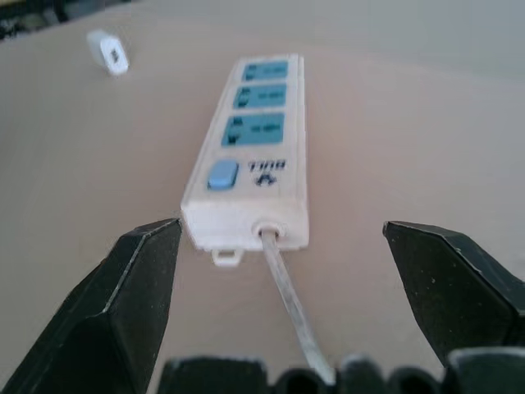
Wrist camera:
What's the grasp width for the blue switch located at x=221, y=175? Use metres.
0.014 metres
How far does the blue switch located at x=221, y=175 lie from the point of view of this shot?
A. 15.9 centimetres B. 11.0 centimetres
A.
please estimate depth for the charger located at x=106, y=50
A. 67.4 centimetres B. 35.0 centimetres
B.
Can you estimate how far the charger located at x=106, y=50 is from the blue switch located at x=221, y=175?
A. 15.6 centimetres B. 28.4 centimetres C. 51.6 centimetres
B.
